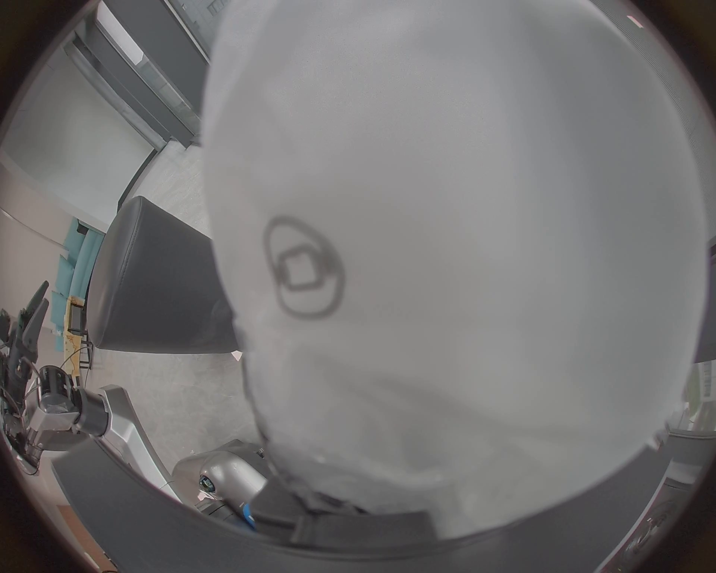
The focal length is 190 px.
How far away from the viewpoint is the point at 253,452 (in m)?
0.36
